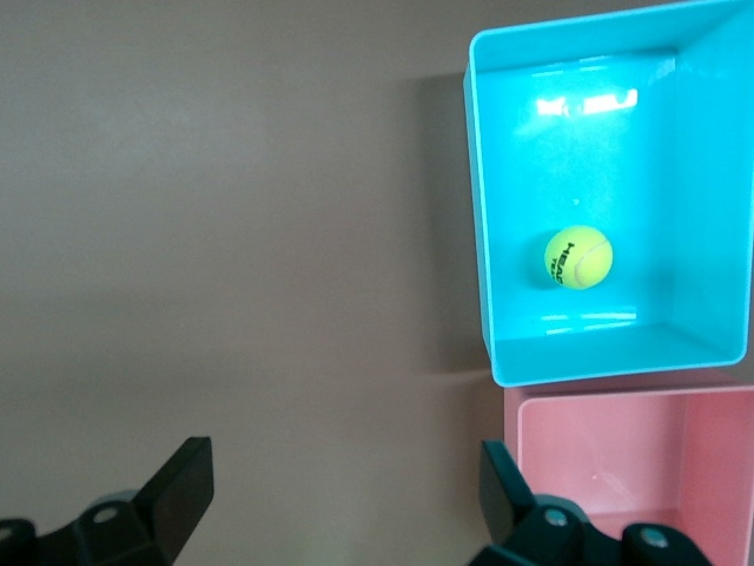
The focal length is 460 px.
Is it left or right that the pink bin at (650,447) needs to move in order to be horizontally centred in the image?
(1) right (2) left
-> 2
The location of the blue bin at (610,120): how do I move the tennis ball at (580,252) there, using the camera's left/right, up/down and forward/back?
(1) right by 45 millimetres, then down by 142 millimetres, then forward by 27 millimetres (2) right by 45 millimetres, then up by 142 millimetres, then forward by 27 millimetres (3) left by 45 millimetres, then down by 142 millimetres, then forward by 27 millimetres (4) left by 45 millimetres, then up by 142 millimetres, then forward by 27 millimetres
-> 2
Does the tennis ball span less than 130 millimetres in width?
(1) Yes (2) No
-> 1
